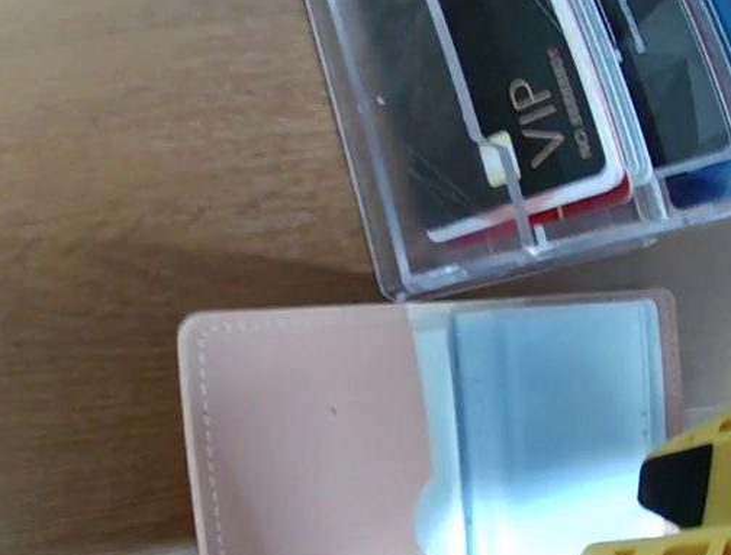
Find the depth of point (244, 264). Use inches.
Roughly 5.9 in.

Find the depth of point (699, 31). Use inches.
Roughly 4.6 in.

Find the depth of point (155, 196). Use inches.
Roughly 5.7 in.

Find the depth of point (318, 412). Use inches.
Roughly 4.9 in.

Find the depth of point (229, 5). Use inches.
Roughly 6.1 in.

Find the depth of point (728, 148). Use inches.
Roughly 4.5 in.

